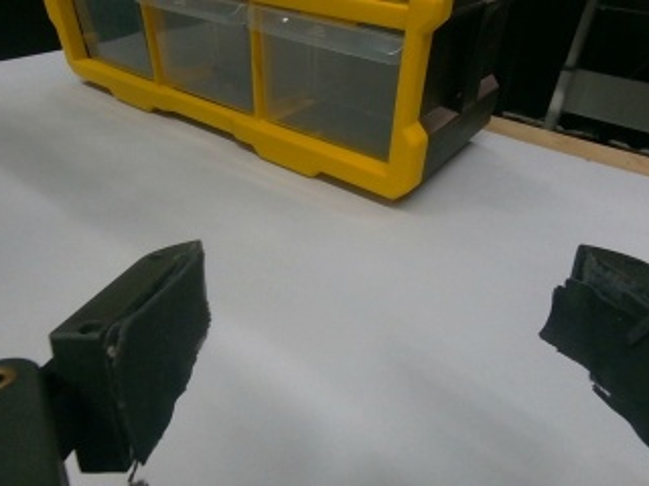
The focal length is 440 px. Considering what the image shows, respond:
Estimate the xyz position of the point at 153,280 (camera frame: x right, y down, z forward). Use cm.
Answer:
(-2.9, 0.6, 7.6)

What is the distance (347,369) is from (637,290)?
0.134 meters

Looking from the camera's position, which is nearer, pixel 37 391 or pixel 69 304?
pixel 37 391

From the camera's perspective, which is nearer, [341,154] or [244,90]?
[341,154]

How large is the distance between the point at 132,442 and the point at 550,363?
7.30 inches

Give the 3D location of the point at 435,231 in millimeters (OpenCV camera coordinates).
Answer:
(69, -7, 272)

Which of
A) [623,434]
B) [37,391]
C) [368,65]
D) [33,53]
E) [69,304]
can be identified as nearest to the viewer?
[37,391]

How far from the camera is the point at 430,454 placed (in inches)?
6.38

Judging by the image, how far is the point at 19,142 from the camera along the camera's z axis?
1.156 feet

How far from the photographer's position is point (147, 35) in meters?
0.367

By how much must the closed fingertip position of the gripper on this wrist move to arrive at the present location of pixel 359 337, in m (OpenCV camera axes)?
(0.004, 0.035, 0.093)

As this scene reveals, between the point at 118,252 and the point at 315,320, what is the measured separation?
0.121m

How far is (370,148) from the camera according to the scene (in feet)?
0.950

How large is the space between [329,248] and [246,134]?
135 millimetres

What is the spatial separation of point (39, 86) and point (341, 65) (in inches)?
13.76

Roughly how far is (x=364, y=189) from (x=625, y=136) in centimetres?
159.0

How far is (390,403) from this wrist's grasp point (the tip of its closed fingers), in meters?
0.089

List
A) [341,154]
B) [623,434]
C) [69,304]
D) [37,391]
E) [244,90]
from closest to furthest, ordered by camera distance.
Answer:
[37,391], [623,434], [69,304], [341,154], [244,90]

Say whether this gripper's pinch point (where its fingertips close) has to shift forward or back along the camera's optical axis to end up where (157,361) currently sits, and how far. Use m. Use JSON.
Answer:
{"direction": "back", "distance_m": 0.039}

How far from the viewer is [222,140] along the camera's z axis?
366 millimetres

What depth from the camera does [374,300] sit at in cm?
22.4

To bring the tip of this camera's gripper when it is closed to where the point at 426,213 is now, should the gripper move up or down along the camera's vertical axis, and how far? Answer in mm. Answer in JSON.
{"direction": "up", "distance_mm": 28}

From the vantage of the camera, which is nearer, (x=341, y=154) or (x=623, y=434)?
(x=623, y=434)

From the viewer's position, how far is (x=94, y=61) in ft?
1.427

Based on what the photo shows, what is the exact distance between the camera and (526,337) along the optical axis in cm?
20.7

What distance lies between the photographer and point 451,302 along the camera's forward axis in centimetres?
22.4

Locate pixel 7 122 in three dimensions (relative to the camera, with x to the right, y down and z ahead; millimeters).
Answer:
(-269, -103, 380)
